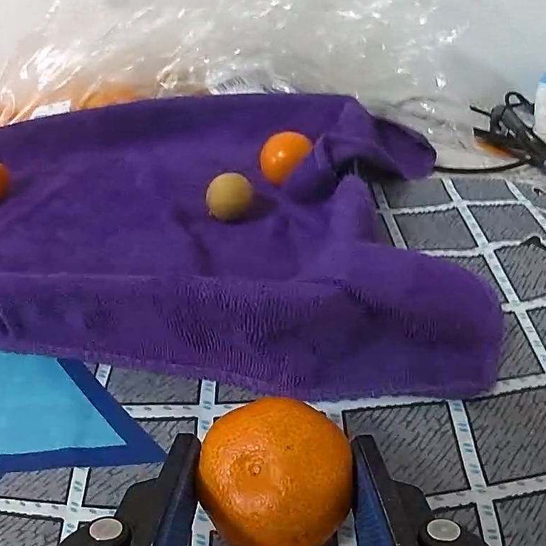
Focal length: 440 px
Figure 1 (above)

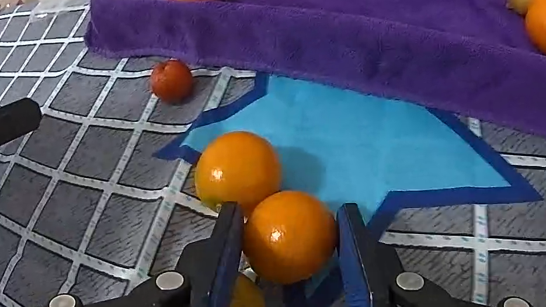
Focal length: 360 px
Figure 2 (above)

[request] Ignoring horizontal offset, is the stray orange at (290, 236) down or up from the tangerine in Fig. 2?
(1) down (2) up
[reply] 1
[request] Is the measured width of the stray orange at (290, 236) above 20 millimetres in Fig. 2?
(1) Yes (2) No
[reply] 1
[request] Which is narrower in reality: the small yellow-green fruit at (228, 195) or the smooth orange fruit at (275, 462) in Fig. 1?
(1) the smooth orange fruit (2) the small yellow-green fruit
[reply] 2
